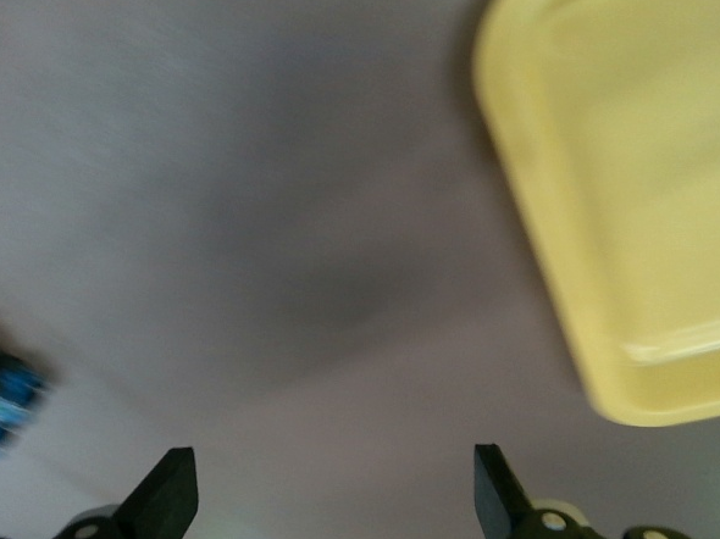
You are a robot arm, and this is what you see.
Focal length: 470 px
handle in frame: N
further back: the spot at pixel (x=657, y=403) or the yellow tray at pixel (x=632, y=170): The spot at pixel (x=657, y=403)
